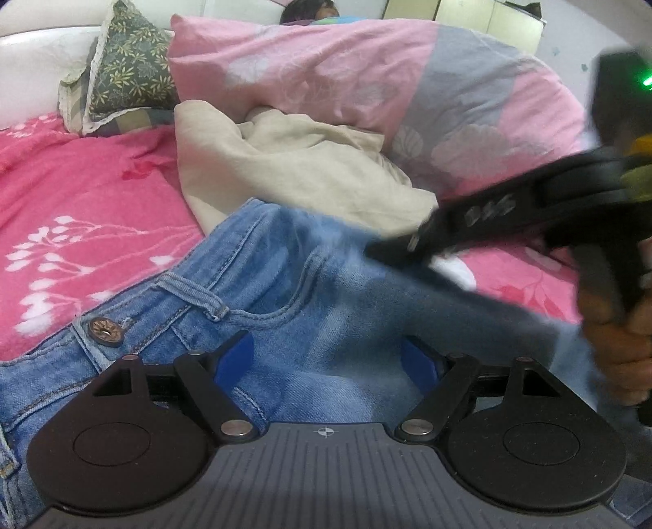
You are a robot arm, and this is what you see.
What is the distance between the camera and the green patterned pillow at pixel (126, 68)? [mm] 323
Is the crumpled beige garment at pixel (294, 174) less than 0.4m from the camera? Yes
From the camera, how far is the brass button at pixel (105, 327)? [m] 0.115
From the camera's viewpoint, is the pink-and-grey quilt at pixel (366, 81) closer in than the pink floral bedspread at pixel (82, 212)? No
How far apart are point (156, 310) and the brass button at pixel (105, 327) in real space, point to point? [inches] 1.2
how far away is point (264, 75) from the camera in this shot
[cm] 29.8
